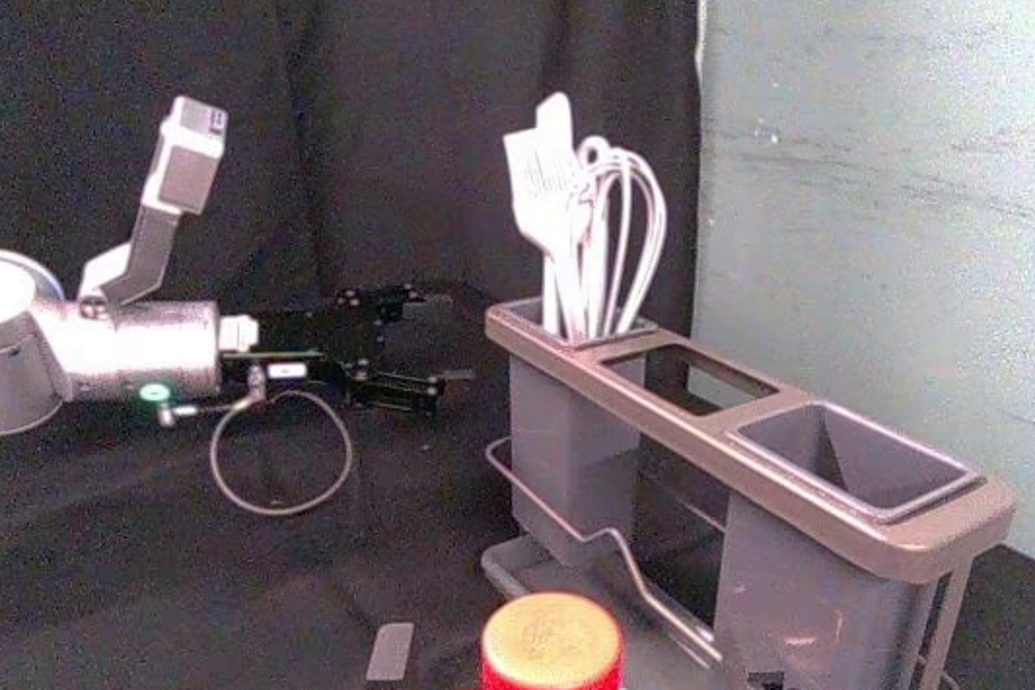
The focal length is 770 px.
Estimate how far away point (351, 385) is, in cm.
45.7
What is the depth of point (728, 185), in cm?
95.4
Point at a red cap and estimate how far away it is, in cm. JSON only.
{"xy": [553, 683], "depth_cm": 14.9}
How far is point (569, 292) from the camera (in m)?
0.363
